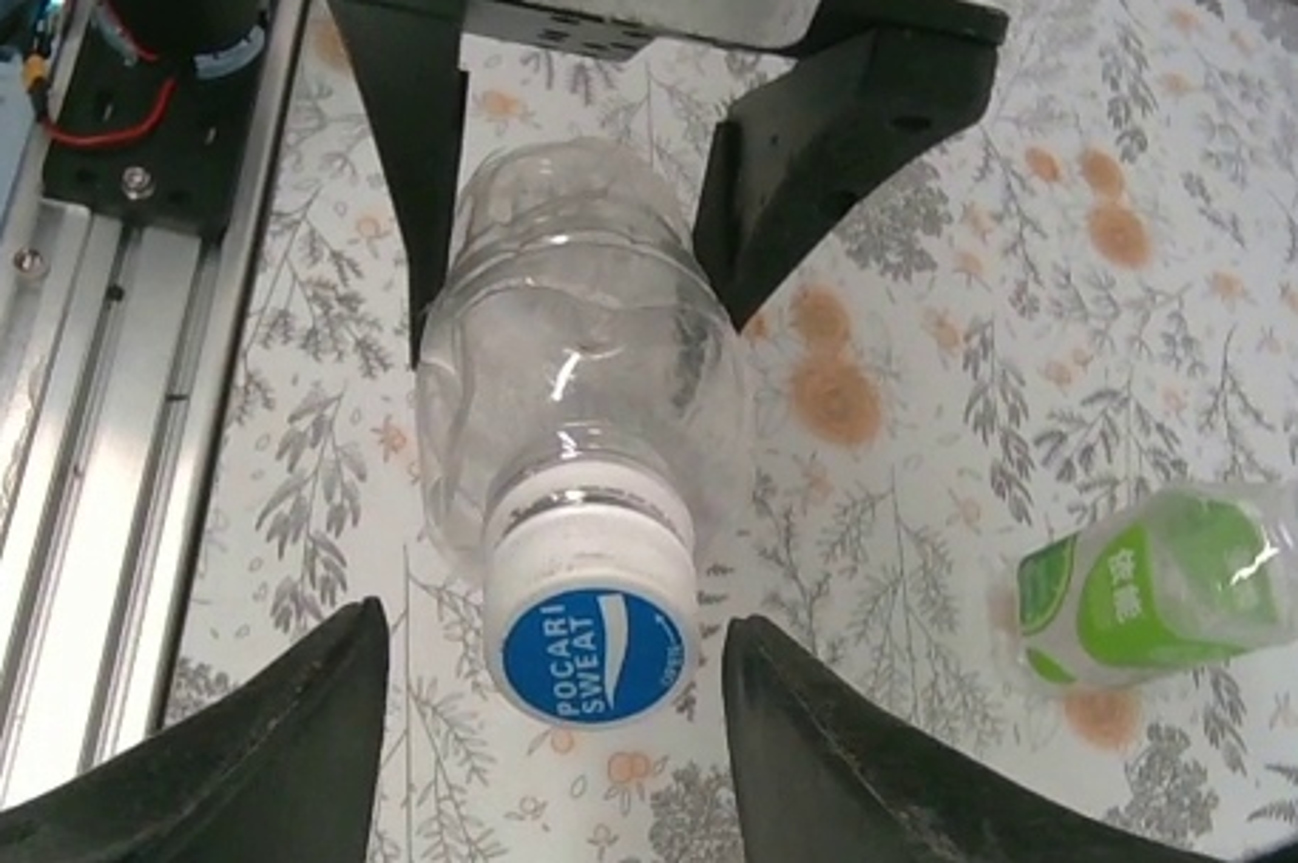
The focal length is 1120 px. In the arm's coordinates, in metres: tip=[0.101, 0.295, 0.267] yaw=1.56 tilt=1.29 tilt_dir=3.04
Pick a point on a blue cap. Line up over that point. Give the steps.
Blue cap: at (592, 662)
Going straight down, the gripper lands at: (554, 638)
Offset right in the picture: about 0.006 m
Offset up in the picture: about -0.002 m
Picture right, in the arm's axes = (cos(yaw), sin(yaw)) = (cos(1.56), sin(1.56)) = (0.011, 1.000)
Picture up, in the arm's axes = (-sin(yaw), cos(yaw)) = (-1.000, 0.011)
Move = offset right * picture right + offset up * picture up = 0.006 * (0.011, 1.000) + (-0.002) * (-1.000, 0.011) = (0.002, 0.006) m
New position = tip + move = (0.101, 0.295) + (0.002, 0.006) = (0.103, 0.301) m
Distance to move = sqrt(0.002^2 + 0.006^2) = 0.006 m
Already lined up (within 0.02 m)? 0.006 < 0.02, so yes
